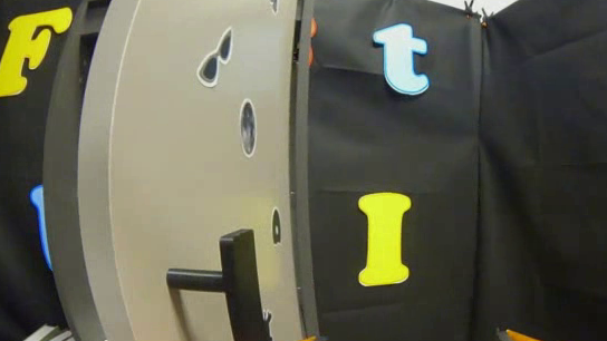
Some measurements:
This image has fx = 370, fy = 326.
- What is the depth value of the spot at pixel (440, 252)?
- 102.3 centimetres.
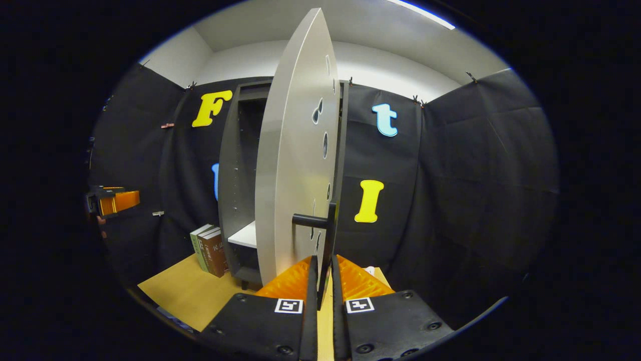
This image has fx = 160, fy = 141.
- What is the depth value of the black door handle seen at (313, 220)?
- 13.7 centimetres.
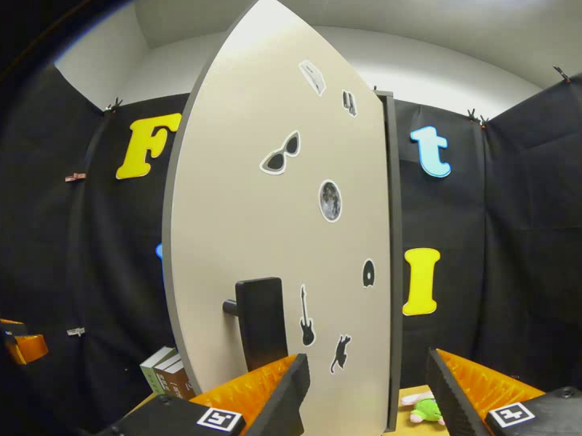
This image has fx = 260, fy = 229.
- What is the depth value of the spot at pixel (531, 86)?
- 105.9 centimetres.
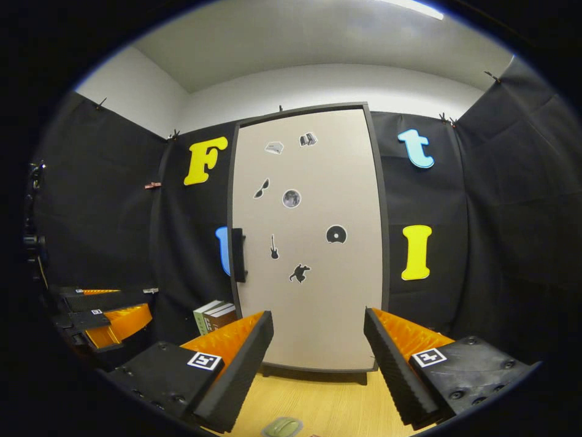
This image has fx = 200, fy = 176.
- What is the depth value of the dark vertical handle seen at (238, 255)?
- 47.1 centimetres.
